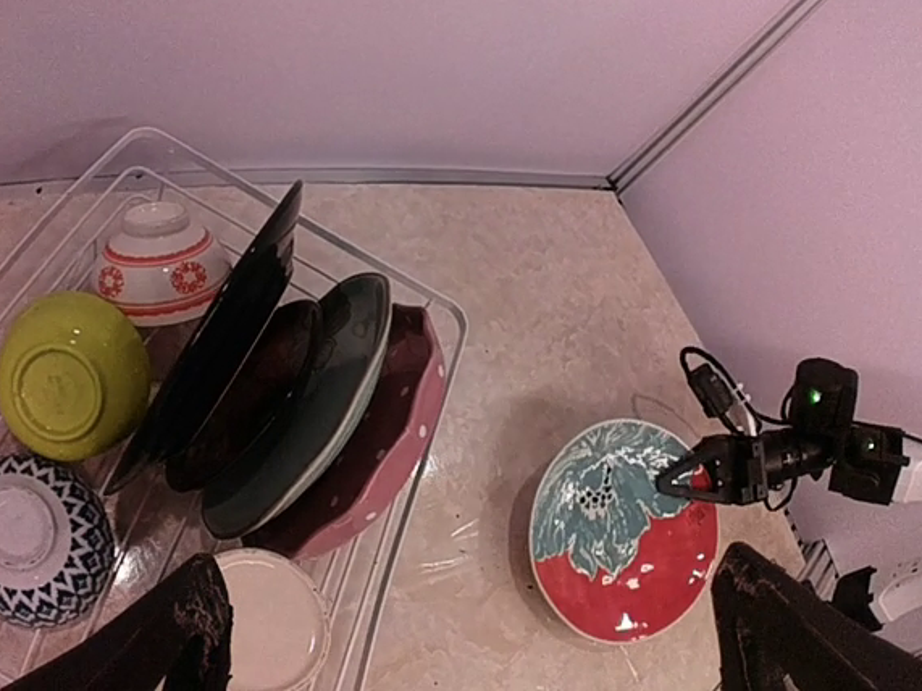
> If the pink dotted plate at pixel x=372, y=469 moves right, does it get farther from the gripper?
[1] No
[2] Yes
1
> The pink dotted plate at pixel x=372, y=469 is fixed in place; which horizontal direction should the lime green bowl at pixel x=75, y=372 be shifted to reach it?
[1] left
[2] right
2
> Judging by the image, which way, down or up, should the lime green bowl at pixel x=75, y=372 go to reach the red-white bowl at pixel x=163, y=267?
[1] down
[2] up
2
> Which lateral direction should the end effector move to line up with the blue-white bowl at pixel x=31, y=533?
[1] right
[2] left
2
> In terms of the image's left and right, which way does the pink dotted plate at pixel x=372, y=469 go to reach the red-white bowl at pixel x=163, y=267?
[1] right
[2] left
2
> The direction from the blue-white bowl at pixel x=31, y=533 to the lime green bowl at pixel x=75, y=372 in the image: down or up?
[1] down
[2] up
2
